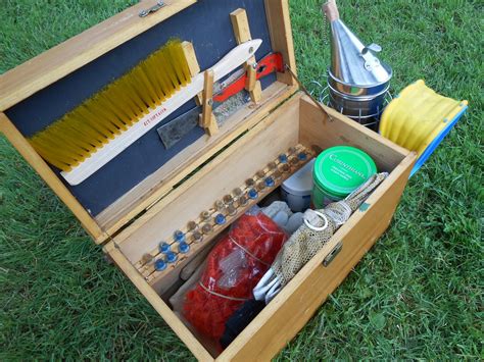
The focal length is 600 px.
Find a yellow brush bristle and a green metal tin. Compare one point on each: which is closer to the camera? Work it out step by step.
Yellow brush bristle: at (113, 107), depth ≈ 85.3 cm
Green metal tin: at (339, 173), depth ≈ 99.5 cm
Depths: 85.3 < 99.5
Closer: yellow brush bristle
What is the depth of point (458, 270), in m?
1.09
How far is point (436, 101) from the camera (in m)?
1.04
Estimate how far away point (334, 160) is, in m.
1.01
